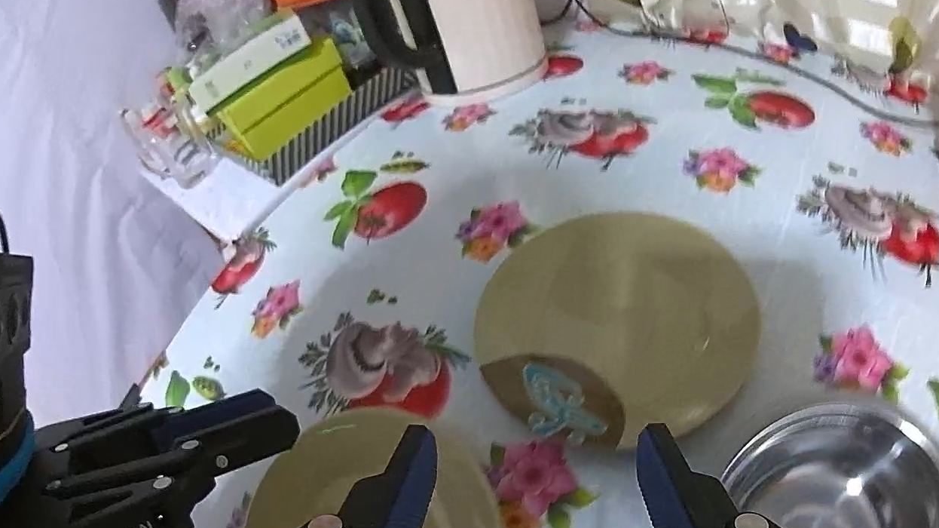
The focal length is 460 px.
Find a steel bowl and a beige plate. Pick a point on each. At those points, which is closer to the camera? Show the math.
Steel bowl: at (841, 474), depth ≈ 16.5 cm
Beige plate: at (631, 314), depth ≈ 24.8 cm
Depths: 16.5 < 24.8
Closer to the camera: steel bowl
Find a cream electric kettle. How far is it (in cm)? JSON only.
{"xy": [448, 7], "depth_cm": 35.3}
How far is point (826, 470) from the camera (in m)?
0.169
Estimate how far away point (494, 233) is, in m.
0.314
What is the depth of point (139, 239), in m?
0.799
